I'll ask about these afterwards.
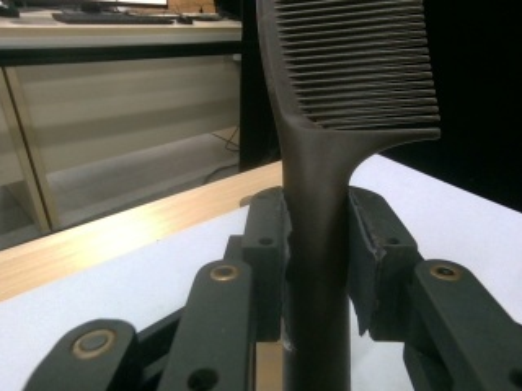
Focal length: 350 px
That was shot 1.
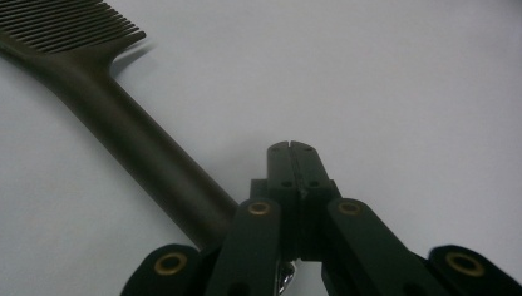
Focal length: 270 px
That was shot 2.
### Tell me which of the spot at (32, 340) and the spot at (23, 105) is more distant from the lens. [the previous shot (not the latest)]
The spot at (23, 105) is farther.

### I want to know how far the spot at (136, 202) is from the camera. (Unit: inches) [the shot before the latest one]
I'd estimate 63.2 inches.

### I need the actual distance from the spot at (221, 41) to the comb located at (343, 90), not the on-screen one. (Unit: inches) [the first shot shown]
My estimate is 46.0 inches.

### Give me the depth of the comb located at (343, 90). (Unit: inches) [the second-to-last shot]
3.5 inches from the camera.

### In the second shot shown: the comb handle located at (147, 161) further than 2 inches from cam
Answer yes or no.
yes

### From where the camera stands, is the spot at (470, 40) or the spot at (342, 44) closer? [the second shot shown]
The spot at (342, 44) is closest.

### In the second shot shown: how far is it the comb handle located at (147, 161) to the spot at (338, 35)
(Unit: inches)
approx 5.8 inches

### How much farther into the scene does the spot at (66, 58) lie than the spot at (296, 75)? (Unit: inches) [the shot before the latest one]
About 30.2 inches.

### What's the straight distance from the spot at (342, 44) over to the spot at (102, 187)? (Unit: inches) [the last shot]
Around 6.1 inches, point to point.

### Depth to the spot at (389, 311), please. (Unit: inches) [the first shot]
Depth: 2.8 inches.

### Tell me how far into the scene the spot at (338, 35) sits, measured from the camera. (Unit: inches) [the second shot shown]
About 6.9 inches from the camera.

